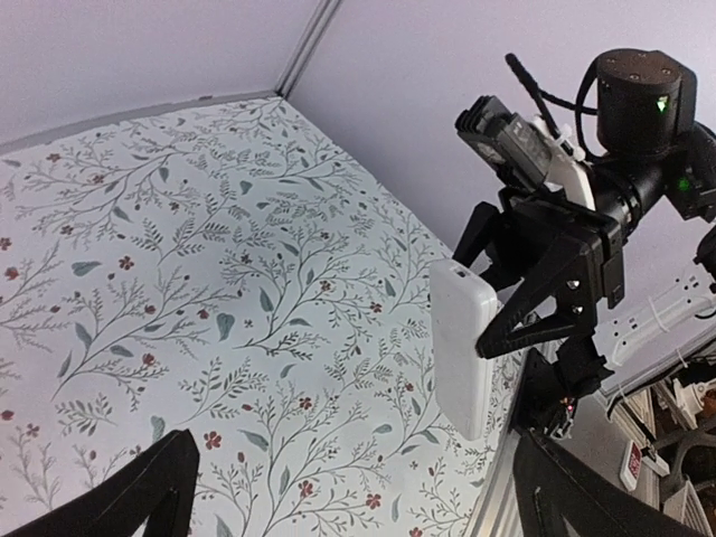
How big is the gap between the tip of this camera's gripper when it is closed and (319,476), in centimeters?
27.6

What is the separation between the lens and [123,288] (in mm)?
333

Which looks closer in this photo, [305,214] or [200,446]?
[200,446]

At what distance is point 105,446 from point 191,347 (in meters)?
0.129

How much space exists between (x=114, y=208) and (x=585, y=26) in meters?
0.748

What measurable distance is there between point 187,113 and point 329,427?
1.705 ft

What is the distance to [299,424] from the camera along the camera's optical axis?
347 mm

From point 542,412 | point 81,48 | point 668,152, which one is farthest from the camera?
point 542,412

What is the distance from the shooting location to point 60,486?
0.198 metres

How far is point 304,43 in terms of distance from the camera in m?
0.718

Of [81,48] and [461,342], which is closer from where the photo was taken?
[461,342]

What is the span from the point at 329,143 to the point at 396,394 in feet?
1.629

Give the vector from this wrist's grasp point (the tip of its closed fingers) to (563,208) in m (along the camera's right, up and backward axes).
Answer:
(0.125, 0.085, -0.113)

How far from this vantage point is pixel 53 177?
1.153 ft

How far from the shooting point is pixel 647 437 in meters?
0.714

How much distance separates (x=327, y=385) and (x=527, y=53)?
611 millimetres

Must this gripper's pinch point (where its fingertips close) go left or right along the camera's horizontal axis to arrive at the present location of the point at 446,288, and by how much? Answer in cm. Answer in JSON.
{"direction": "right", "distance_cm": 5.2}

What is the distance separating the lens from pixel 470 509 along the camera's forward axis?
14.65 inches

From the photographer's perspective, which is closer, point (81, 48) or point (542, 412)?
point (81, 48)

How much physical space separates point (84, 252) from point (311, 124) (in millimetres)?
525

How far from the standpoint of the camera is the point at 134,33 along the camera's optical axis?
40.2 centimetres

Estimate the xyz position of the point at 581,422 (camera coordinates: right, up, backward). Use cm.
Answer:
(42.8, -30.2, -59.0)

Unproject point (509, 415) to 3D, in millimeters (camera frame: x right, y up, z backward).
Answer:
(232, -229, -508)

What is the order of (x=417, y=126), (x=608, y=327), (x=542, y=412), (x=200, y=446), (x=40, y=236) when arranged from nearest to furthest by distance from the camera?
(x=200, y=446)
(x=40, y=236)
(x=608, y=327)
(x=542, y=412)
(x=417, y=126)

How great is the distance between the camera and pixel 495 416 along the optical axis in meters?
0.492

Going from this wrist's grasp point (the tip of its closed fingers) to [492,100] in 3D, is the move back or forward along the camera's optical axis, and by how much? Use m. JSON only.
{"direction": "forward", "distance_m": 0.081}

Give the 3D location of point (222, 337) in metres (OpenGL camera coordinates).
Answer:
(-0.133, -0.075, -0.363)
